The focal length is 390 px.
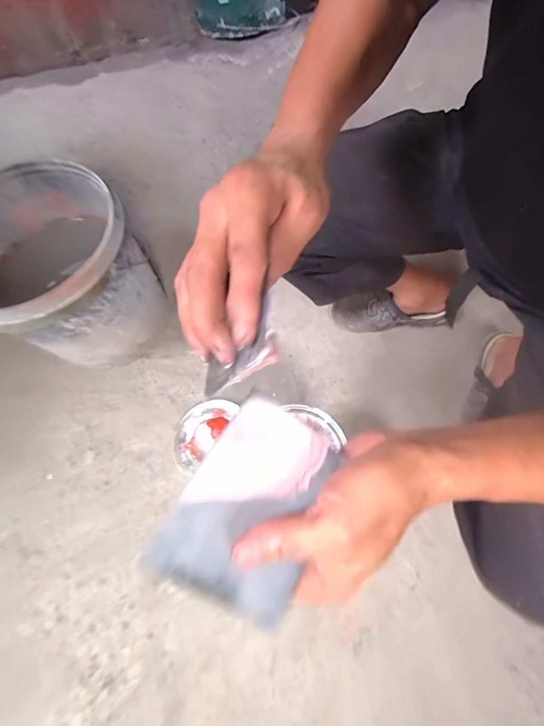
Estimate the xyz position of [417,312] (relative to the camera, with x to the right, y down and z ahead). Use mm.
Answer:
(310, -112, 777)

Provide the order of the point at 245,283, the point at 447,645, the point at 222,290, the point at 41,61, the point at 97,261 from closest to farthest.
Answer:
the point at 245,283, the point at 222,290, the point at 97,261, the point at 447,645, the point at 41,61

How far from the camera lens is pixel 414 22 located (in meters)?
0.31

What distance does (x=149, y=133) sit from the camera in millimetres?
1074

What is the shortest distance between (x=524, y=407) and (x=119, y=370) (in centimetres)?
75.6

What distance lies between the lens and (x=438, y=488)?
0.23 metres

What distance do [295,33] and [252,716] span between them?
5.617ft

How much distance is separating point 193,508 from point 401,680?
2.123 ft

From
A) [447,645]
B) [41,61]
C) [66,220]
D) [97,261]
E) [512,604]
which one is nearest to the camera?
[512,604]

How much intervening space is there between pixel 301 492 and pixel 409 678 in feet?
2.07

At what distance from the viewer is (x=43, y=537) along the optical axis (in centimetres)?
77.3

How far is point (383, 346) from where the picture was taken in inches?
32.37

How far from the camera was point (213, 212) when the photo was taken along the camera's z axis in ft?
0.74

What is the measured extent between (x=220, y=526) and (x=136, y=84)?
52.35 inches

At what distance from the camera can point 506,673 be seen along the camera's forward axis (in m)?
0.65

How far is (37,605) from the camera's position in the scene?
0.74m

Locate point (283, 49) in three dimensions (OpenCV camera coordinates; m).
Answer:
(0.043, -1.018, 1.158)

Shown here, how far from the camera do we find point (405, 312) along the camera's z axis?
30.85 inches

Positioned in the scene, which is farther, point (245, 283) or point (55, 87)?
point (55, 87)

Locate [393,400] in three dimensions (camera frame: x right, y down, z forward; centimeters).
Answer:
(25.4, 7.0, 77.7)

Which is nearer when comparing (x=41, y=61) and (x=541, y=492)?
(x=541, y=492)

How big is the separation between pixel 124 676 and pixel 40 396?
1.696 feet

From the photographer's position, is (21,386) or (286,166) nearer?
(286,166)
